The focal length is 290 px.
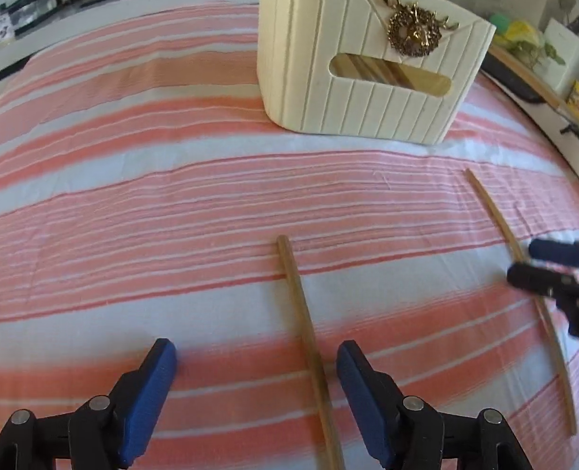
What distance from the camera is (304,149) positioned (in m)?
0.190

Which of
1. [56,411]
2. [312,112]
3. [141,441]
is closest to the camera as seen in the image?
[141,441]

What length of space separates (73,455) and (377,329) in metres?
0.128

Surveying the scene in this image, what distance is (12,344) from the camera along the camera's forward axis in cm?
9.1

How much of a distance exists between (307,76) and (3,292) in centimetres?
22.5

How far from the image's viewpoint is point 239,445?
0.092m

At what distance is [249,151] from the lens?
182mm

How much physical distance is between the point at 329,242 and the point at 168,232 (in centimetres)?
8.3

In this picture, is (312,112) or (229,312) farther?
(312,112)

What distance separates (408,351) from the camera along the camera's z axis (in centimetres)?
12.4

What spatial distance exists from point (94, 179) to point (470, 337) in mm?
243

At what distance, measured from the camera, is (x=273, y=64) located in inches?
6.79

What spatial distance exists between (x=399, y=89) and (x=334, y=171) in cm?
7.9

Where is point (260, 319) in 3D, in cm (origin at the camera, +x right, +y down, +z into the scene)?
(-1.2, 3.7, 12.3)

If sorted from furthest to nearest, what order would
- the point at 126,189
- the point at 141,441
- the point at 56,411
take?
the point at 126,189 → the point at 56,411 → the point at 141,441

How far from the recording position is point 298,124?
0.643 feet

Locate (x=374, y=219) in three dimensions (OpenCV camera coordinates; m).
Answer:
(0.049, -0.010, 0.165)

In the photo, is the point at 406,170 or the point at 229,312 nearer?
the point at 229,312

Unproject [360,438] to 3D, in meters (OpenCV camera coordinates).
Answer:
(0.033, 0.083, 0.099)

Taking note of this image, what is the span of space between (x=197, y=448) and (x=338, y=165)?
17.4 cm

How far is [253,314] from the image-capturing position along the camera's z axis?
0.407ft

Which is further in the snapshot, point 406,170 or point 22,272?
point 406,170

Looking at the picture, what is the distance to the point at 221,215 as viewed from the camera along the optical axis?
0.151 metres
